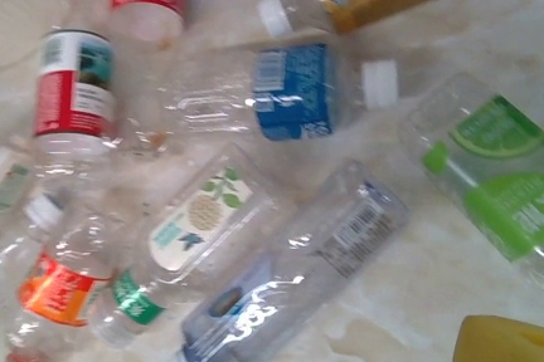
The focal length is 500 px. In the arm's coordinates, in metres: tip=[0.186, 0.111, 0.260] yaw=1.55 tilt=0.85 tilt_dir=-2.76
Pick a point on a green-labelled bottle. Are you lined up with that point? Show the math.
Green-labelled bottle: at (505, 180)
Going straight down, the gripper lands at: (375, 319)
Gap right in the picture ≈ 0.079 m
Gap up in the picture ≈ 0.069 m
Picture right, in the arm's axes = (cos(yaw), sin(yaw)) = (cos(1.55), sin(1.55)) = (0.021, 1.000)
Picture up, in the arm's axes = (-sin(yaw), cos(yaw)) = (-1.000, 0.021)
Move = gap right * picture right + gap up * picture up = 0.079 * (0.021, 1.000) + 0.069 * (-1.000, 0.021) = (-0.067, 0.080) m
Goal = tip + move = (0.186, 0.111) + (-0.067, 0.080) = (0.119, 0.191) m
Distance to move = sqrt((-0.067)^2 + 0.080^2) = 0.104 m
Lined up (within 0.02 m)? 0.104 >= 0.02, so no
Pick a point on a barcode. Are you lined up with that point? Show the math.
Barcode: at (360, 229)
Going straight down, the gripper lands at: (375, 319)
Gap right in the picture ≈ 0.004 m
Gap up in the picture ≈ 0.050 m
Picture right, in the arm's axes = (cos(yaw), sin(yaw)) = (cos(1.55), sin(1.55)) = (0.021, 1.000)
Picture up, in the arm's axes = (-sin(yaw), cos(yaw)) = (-1.000, 0.021)
Move = gap right * picture right + gap up * picture up = 0.004 * (0.021, 1.000) + 0.050 * (-1.000, 0.021) = (-0.050, 0.005) m
Goal = tip + move = (0.186, 0.111) + (-0.050, 0.005) = (0.136, 0.116) m
Distance to move = sqrt((-0.050)^2 + 0.005^2) = 0.050 m
Lined up (within 0.02 m)? 0.050 >= 0.02, so no
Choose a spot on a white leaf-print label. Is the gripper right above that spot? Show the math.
White leaf-print label: at (199, 218)
Going straight down, the gripper lands at: (375, 319)
Gap right in the picture ≈ -0.094 m
Gap up in the picture ≈ 0.064 m
Picture right, in the arm's axes = (cos(yaw), sin(yaw)) = (cos(1.55), sin(1.55)) = (0.021, 1.000)
Picture up, in the arm's axes = (-sin(yaw), cos(yaw)) = (-1.000, 0.021)
Move = gap right * picture right + gap up * picture up = -0.094 * (0.021, 1.000) + 0.064 * (-1.000, 0.021) = (-0.066, -0.093) m
Goal = tip + move = (0.186, 0.111) + (-0.066, -0.093) = (0.120, 0.018) m
Distance to move = sqrt((-0.066)^2 + (-0.093)^2) = 0.114 m
Lined up (within 0.02 m)? 0.114 >= 0.02, so no
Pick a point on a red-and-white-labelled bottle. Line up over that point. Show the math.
Red-and-white-labelled bottle: at (74, 86)
Going straight down, the gripper lands at: (375, 319)
Gap right in the picture ≈ -0.203 m
Gap up in the picture ≈ 0.179 m
Picture right, in the arm's axes = (cos(yaw), sin(yaw)) = (cos(1.55), sin(1.55)) = (0.021, 1.000)
Picture up, in the arm's axes = (-sin(yaw), cos(yaw)) = (-1.000, 0.021)
Move = gap right * picture right + gap up * picture up = -0.203 * (0.021, 1.000) + 0.179 * (-1.000, 0.021) = (-0.183, -0.199) m
Goal = tip + move = (0.186, 0.111) + (-0.183, -0.199) = (0.003, -0.088) m
Distance to move = sqrt((-0.183)^2 + (-0.199)^2) = 0.270 m
Lined up already (within 0.02 m)? 0.270 >= 0.02, so no
